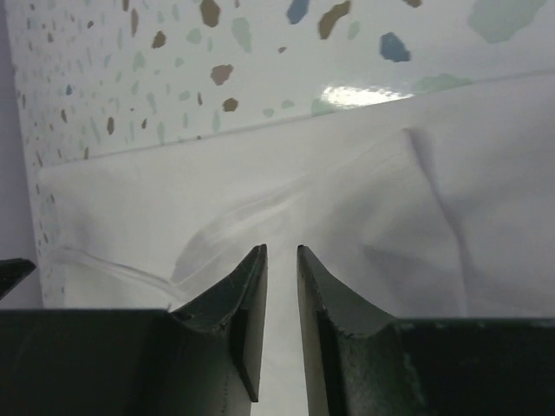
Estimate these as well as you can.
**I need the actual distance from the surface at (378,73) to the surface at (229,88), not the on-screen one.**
~9.8 cm

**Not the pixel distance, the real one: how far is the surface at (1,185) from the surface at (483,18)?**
~70.5 cm

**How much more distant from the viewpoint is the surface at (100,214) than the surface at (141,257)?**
~5.2 cm

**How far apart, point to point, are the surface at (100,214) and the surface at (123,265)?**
~6.7 cm

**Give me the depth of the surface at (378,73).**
~14.4 cm

